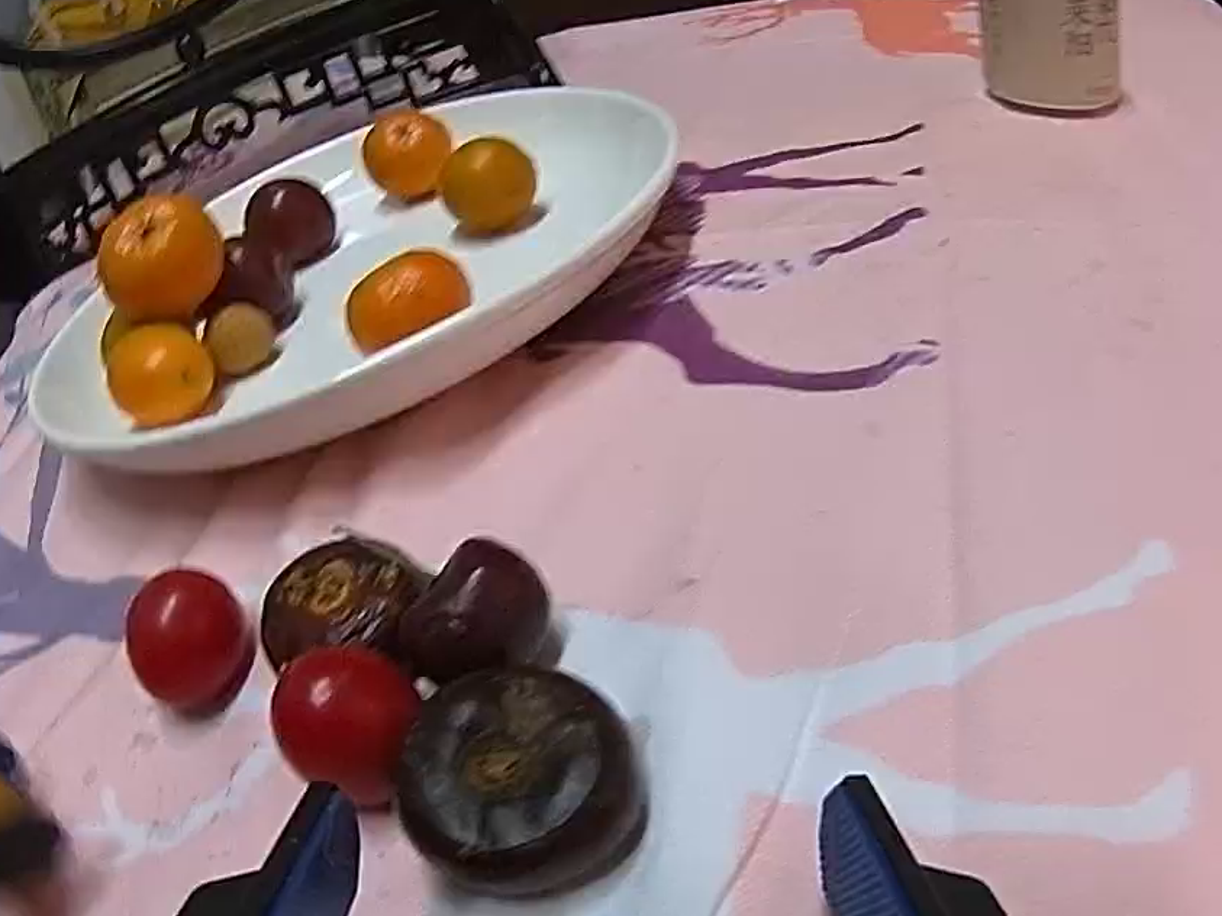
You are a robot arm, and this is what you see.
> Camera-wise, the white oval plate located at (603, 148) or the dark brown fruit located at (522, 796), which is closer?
The dark brown fruit, it seems.
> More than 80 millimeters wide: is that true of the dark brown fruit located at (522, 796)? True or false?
false
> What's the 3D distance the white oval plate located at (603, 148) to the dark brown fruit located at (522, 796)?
Looks like 26.9 centimeters.
